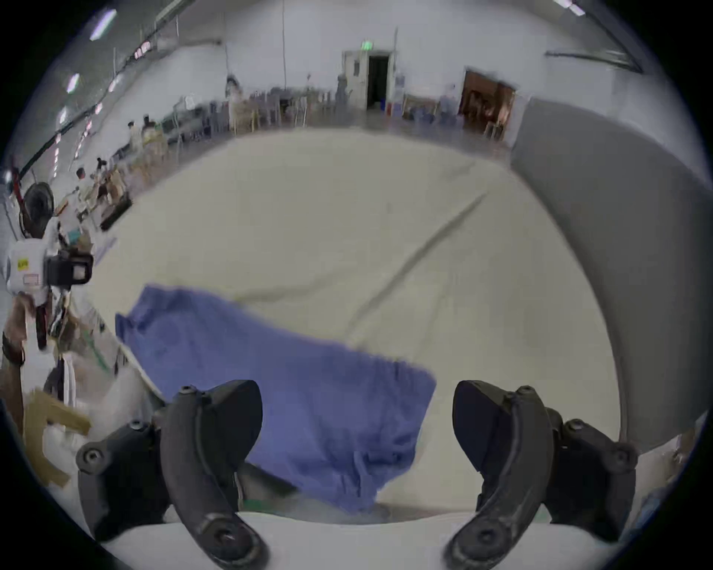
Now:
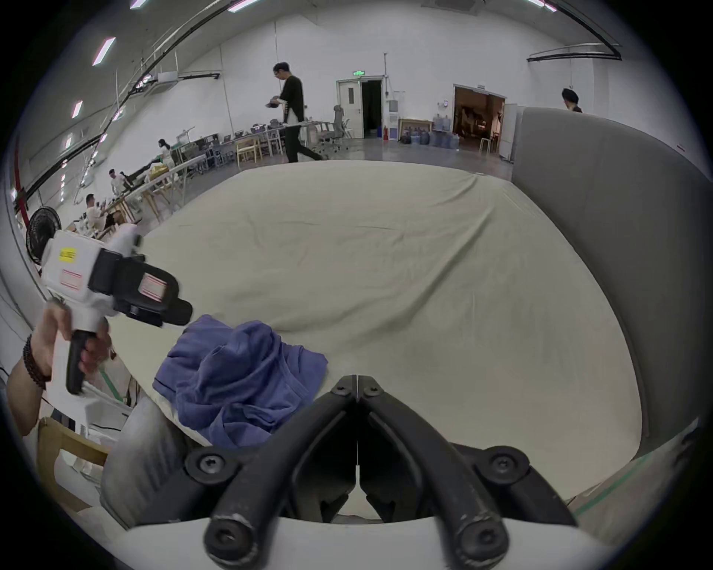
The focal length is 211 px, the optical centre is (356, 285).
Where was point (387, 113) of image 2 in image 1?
[393, 88]
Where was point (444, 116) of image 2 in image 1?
[451, 98]
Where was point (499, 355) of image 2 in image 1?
[470, 337]
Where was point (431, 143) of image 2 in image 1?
[435, 122]
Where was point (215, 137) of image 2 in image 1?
[213, 105]
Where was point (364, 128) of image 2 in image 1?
[367, 100]
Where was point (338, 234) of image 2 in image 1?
[322, 205]
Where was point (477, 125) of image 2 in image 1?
[484, 111]
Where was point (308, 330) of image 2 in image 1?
[283, 298]
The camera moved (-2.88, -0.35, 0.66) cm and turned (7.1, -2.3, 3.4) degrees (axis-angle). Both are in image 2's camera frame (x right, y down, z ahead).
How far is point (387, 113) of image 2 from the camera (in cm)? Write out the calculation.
In image 1: (393, 88)
Lens distortion: too large to triangulate
Depth by eye ≈ 484.4 cm
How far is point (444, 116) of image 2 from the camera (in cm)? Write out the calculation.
In image 1: (451, 98)
Lens distortion: too large to triangulate
Depth by eye ≈ 452.5 cm
